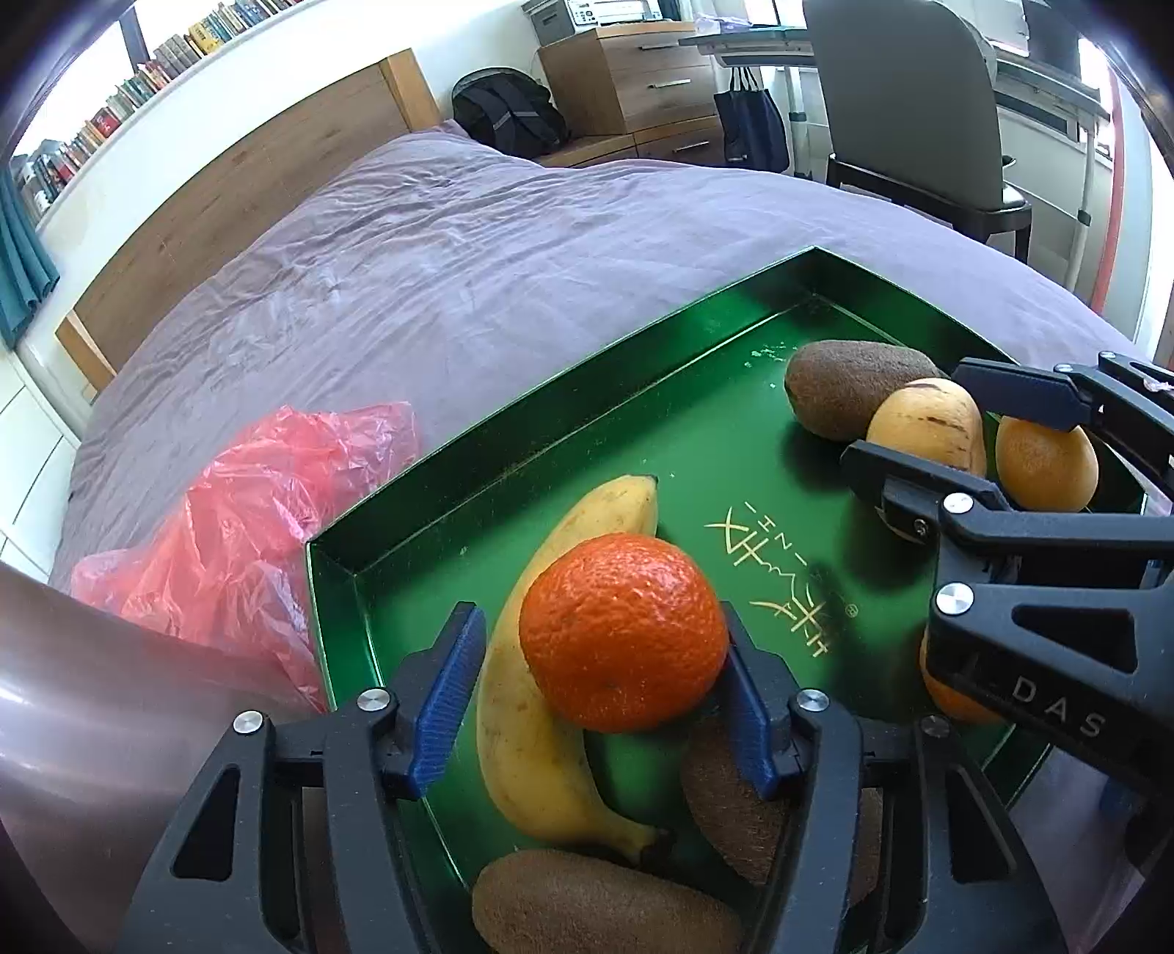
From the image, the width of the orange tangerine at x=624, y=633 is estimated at 4 cm.
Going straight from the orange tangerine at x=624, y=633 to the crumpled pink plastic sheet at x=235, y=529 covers 19 cm.
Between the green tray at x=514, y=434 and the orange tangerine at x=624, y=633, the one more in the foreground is the orange tangerine.
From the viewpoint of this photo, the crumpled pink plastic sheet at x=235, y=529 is 16 cm away.
